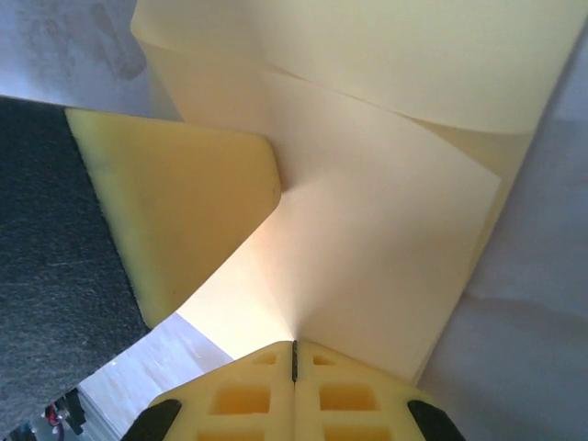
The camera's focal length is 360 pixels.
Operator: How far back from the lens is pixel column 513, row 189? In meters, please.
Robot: Roughly 0.054 m
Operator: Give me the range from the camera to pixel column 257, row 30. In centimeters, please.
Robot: Roughly 7.3 cm
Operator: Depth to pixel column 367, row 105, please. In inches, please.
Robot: Roughly 2.5 in
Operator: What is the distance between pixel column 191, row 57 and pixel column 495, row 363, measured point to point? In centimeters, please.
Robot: Roughly 9.3 cm
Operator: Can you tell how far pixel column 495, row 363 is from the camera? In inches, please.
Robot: Roughly 2.6 in
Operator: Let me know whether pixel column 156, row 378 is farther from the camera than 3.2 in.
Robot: Yes
